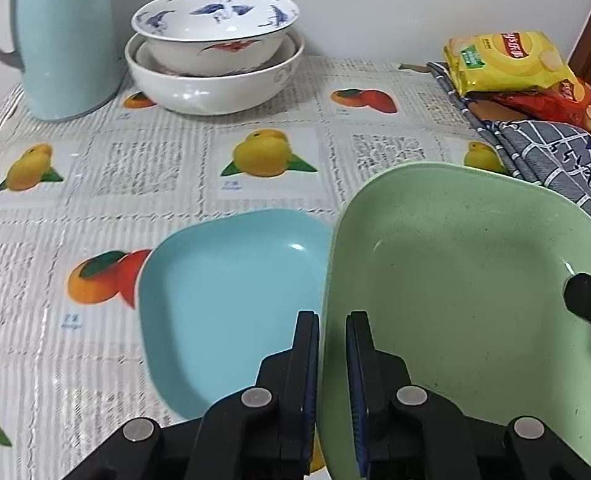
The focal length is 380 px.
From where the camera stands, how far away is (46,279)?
25.1 cm

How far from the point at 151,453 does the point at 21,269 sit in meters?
0.273

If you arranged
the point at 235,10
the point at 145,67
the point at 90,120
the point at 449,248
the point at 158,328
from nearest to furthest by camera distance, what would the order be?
1. the point at 449,248
2. the point at 158,328
3. the point at 145,67
4. the point at 90,120
5. the point at 235,10

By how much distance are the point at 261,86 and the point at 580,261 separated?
0.303m

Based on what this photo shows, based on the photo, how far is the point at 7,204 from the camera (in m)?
0.286

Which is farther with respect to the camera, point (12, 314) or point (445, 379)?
point (12, 314)

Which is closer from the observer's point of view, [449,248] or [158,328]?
[449,248]

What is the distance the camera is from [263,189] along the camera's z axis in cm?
32.7

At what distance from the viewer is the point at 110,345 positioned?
0.232m

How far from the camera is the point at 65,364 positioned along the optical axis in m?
0.216

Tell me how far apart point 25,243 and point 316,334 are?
0.289 meters

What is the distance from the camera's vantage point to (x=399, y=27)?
1.610 ft

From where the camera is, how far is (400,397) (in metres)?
0.074

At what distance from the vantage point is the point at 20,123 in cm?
35.6

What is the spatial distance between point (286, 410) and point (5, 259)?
0.996 ft

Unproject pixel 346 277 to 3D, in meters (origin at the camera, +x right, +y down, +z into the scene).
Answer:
(0.018, 0.014, 0.138)

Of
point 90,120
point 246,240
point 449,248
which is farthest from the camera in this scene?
point 90,120

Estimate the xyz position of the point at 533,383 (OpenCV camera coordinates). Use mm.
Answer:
(102, 64, 134)

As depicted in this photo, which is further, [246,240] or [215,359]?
[246,240]

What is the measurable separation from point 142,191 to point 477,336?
0.924ft

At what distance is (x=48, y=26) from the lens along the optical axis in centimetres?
27.7

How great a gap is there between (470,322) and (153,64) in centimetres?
37.3

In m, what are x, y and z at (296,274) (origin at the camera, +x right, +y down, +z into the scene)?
(0.001, 0.024, 0.268)
